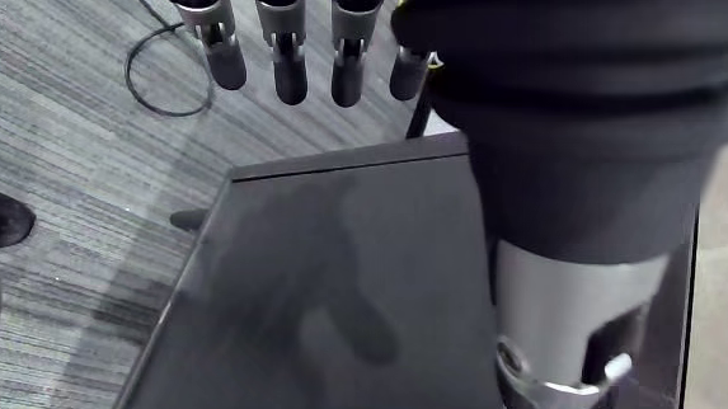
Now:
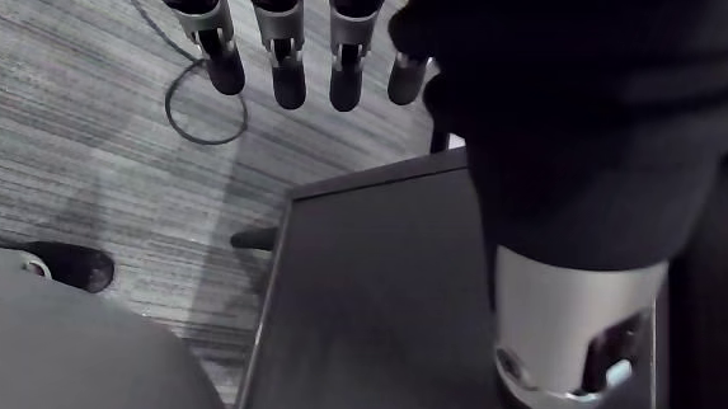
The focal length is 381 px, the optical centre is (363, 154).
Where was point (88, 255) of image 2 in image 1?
[6, 204]
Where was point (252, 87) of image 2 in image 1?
hidden
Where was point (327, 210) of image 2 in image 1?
[264, 193]
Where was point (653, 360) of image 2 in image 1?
hidden
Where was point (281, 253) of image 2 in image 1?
[207, 232]
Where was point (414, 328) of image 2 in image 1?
[318, 323]
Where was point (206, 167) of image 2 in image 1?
[157, 136]
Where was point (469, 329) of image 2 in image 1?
[369, 330]
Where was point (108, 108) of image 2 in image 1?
[61, 55]
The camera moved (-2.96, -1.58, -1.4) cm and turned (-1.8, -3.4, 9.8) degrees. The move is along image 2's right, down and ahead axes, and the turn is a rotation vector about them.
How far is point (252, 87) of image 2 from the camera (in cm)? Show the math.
Match in image 1: hidden, so can't triangulate
Depth by eye ≈ 69.2 cm
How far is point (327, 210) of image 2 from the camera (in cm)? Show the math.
Match in image 1: (264, 193)
Lens distortion: small
Without the rotation = (264, 193) rotated by (1.8, 3.4, -9.8) degrees = (295, 195)
Parallax in x = 295 - 327 = -32 px
Pixels from centre = 295 - 363 = -68 px
Depth = (focal length * move right - pixels from centre * move ahead) / parallax = (381 * (-2.96) - (-68) * (-1.4)) / (-32) = (-1127.76 - 95.2) / (-32) = -1222.96 / (-32) = 38.2 cm
